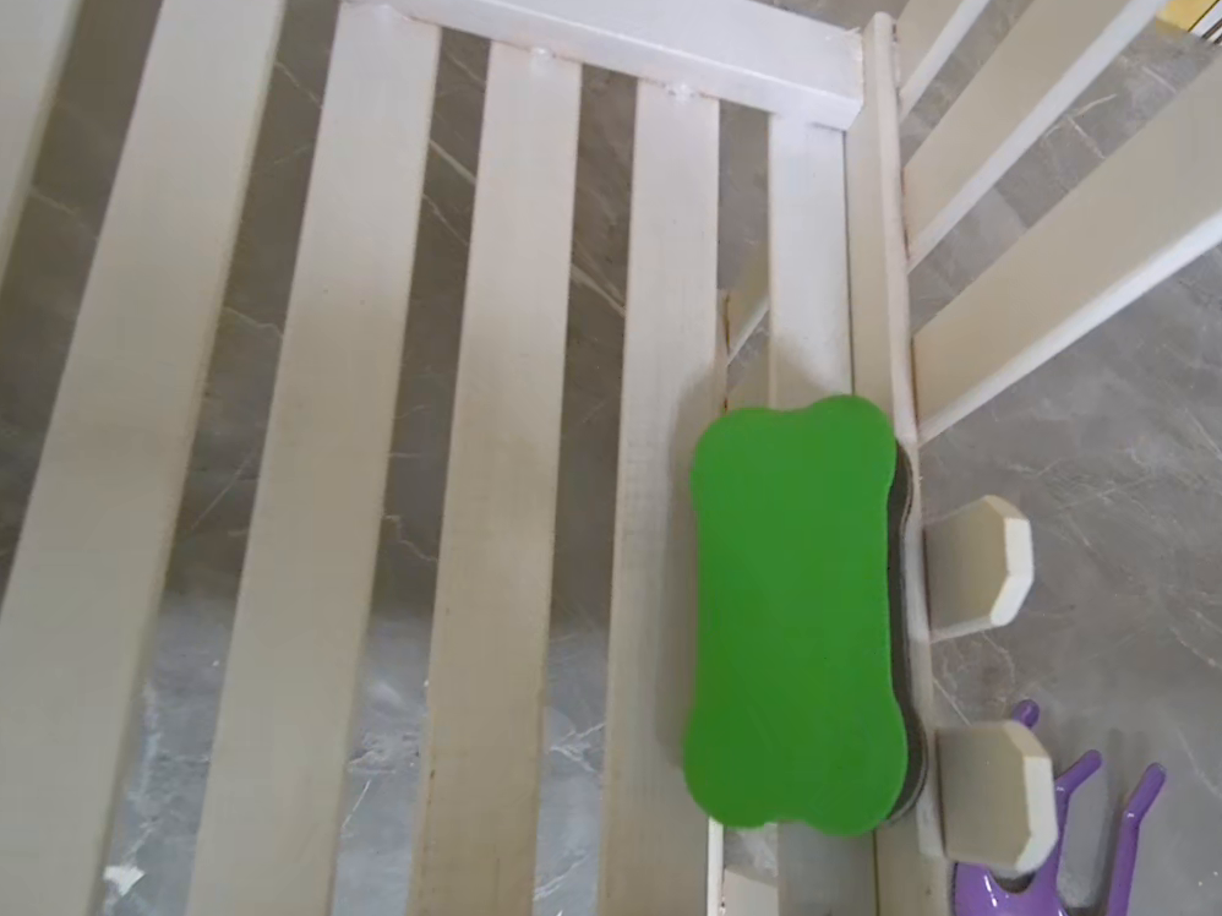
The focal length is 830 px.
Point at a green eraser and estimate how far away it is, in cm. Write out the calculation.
Position in the image: (798, 748)
Endpoints: (699, 615), (894, 615)
Span in pixels = 894 - 699 = 195 px
Actual span ≈ 3.4 cm
Distance = focal length · actual span / span in pixels = 830 · 3.4 / 195 = 14.5 cm
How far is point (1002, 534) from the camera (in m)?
0.144
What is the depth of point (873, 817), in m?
0.134
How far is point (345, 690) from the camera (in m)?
0.137
